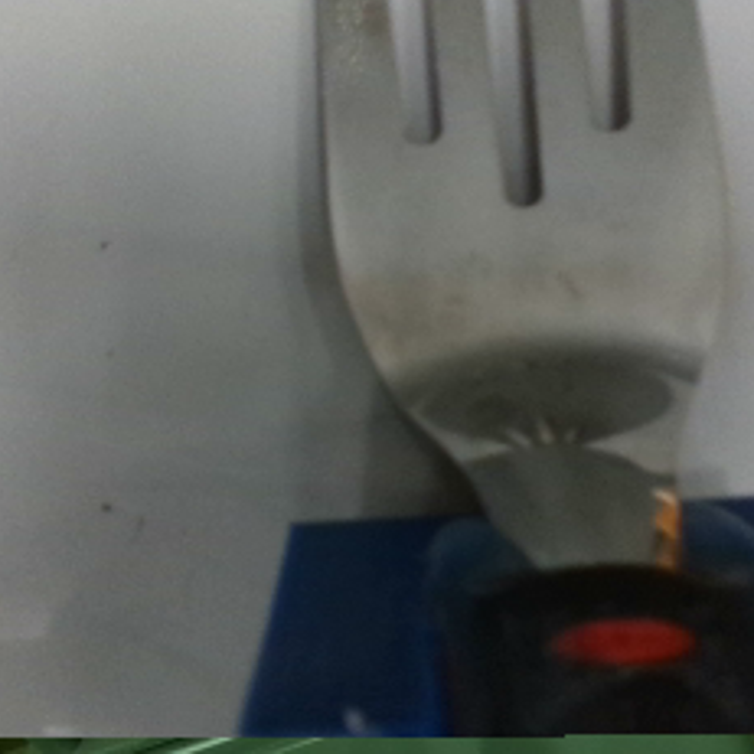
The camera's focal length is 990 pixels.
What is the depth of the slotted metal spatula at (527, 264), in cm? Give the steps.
Real size ≈ 3.9 cm
Edges: (341, 273), (723, 255)
Size in the image = √((723 - 341)² + (273 - 255)²) = 382 px
Distance = focal length · real size / size in the image = 990 · 3.9 / 382 = 10.1 cm
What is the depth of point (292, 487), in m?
0.105
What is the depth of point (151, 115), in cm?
11.2
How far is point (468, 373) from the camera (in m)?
0.097
